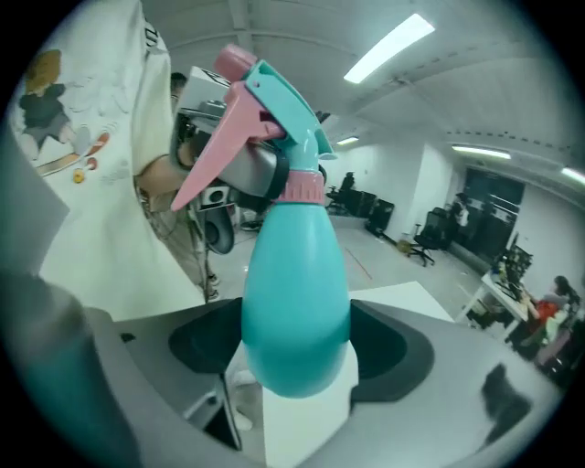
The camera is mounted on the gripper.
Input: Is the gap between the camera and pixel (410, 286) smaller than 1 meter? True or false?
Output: True
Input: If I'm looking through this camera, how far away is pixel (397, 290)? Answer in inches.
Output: About 22.3 inches.
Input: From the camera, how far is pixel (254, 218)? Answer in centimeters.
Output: Somewhere near 316.5 centimeters.
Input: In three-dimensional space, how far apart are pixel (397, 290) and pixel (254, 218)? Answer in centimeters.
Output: Roughly 305.4 centimeters in a straight line.
